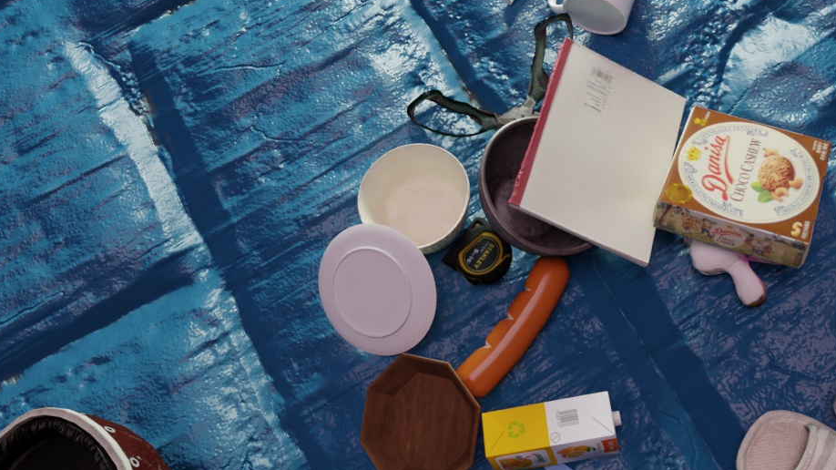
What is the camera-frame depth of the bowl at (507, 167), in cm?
83.7
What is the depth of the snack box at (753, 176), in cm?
82.2
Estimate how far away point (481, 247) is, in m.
0.84
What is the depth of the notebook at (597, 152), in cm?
84.1
